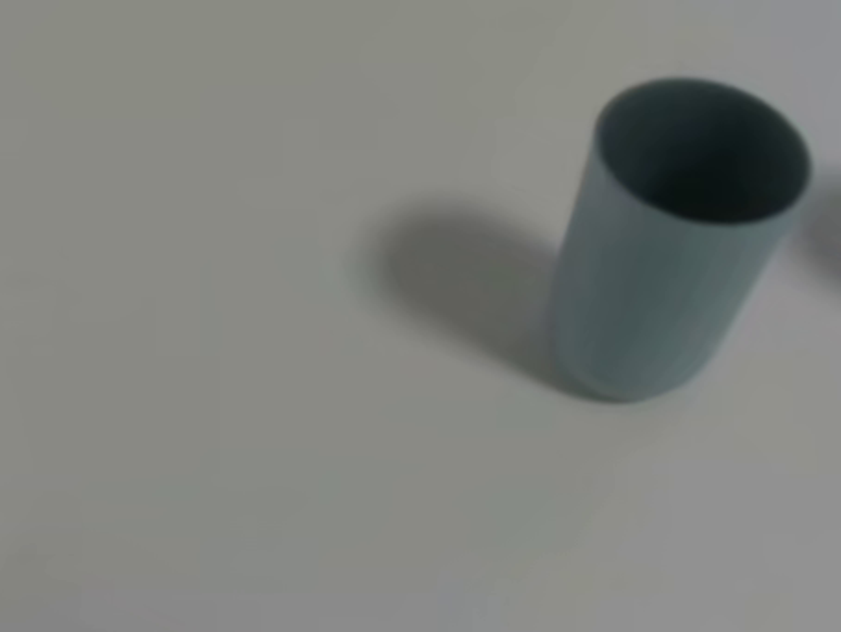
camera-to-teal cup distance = 320 millimetres.
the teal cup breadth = 58 millimetres.
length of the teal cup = 104 millimetres.
